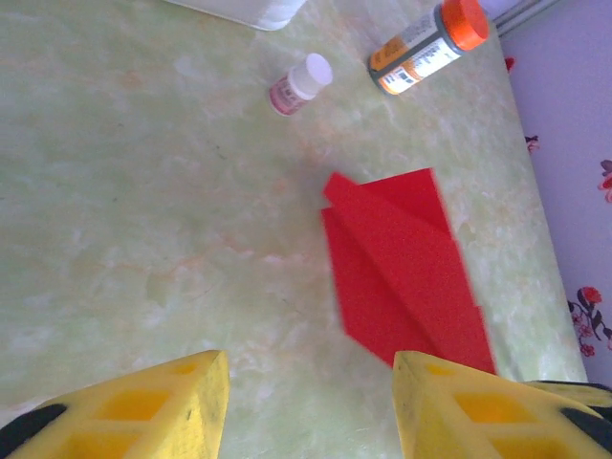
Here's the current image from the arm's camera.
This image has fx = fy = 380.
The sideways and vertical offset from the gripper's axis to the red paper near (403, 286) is 0.060 m right and 0.081 m down.
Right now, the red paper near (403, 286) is 0.165 m from the gripper tips.
